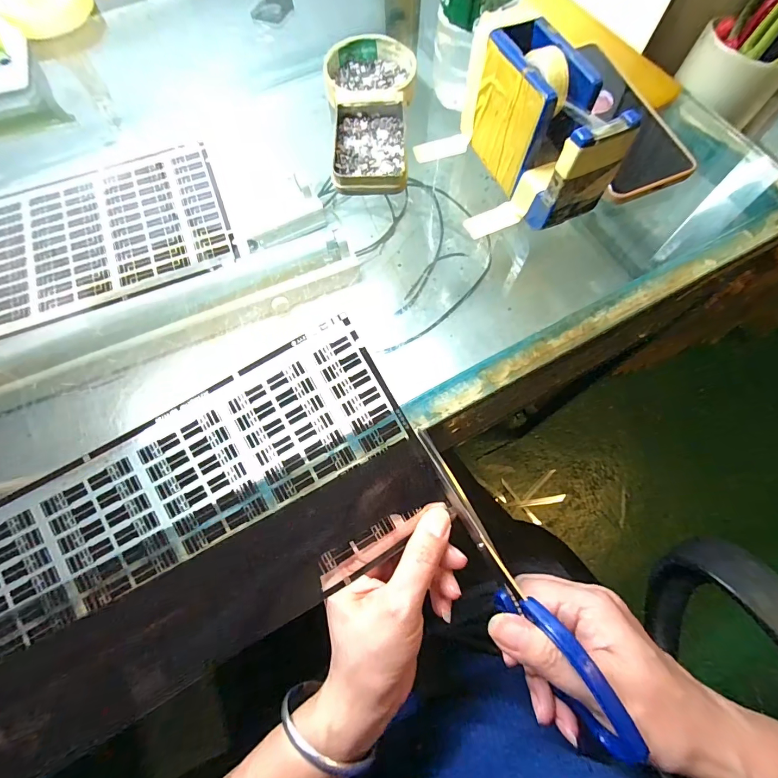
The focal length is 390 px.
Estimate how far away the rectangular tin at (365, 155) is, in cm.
32.8
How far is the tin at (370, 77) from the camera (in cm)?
35.4
